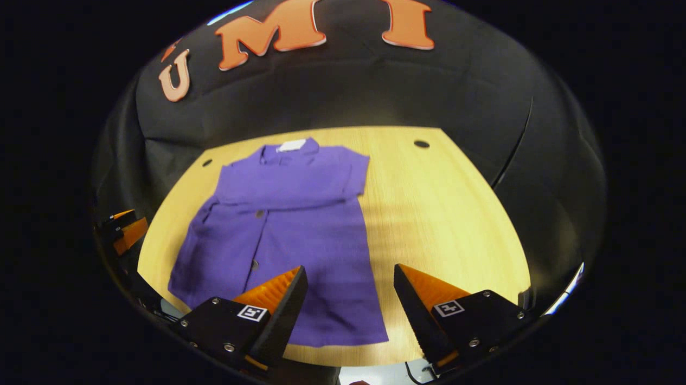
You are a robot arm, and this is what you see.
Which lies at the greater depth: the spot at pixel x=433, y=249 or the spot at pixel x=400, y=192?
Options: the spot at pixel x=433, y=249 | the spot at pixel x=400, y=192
the spot at pixel x=400, y=192
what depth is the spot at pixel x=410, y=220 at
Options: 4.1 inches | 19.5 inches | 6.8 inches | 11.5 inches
11.5 inches
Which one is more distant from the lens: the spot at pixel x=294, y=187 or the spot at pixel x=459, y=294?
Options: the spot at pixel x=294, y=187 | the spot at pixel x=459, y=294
the spot at pixel x=294, y=187
